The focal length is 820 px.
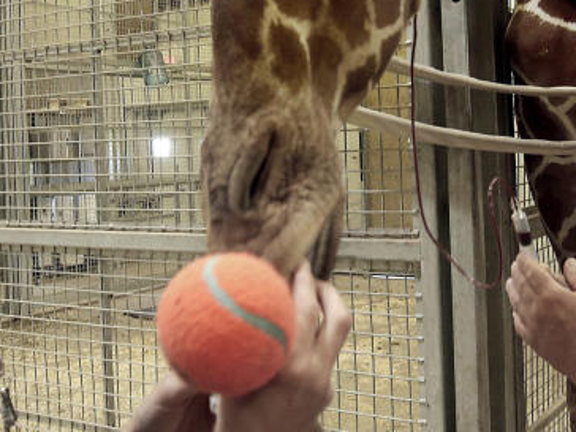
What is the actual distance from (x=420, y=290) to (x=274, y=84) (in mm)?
934

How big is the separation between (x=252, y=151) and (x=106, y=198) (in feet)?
6.71

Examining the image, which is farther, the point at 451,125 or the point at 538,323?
the point at 451,125

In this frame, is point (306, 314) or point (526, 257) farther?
point (526, 257)

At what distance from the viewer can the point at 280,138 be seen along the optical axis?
116cm

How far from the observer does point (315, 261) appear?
1.16 m

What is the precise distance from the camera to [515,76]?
2.10 meters

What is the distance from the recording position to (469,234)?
193 cm

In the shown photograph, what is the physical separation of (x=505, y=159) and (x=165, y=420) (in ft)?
4.19

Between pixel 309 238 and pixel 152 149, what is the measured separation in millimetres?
2074

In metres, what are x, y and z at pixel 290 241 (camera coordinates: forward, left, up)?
(1.08, 0.00, -0.03)

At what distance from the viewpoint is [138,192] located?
97.0 inches

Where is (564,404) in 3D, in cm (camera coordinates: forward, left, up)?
(283, -91, -61)

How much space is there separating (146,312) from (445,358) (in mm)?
829

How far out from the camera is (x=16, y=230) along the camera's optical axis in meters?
2.68

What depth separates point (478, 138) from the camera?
69.2 inches

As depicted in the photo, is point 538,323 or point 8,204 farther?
point 8,204

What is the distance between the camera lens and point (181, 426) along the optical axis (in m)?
1.05

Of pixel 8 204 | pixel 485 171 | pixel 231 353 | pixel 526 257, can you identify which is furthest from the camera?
pixel 8 204

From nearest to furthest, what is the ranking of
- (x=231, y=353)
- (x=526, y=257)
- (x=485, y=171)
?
(x=231, y=353) → (x=526, y=257) → (x=485, y=171)

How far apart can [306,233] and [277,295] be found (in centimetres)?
35

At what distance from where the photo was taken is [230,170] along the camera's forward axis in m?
1.13

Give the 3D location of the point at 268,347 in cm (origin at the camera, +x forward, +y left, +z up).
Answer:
(73, 2, -11)
